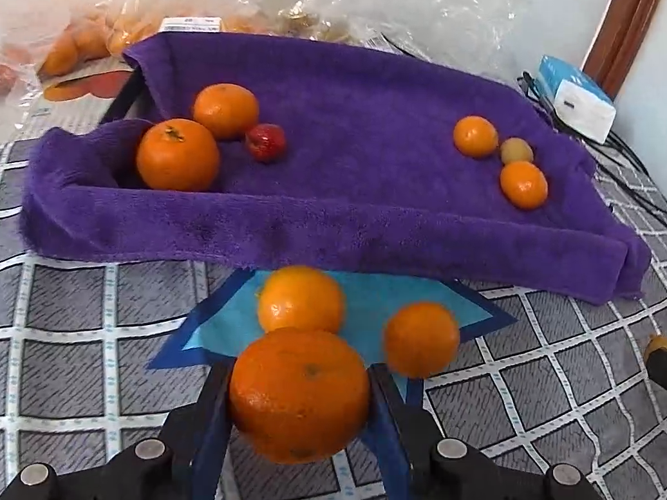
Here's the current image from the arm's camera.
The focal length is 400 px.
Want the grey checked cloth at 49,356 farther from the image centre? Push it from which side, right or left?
right
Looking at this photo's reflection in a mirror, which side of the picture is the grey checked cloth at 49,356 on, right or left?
right
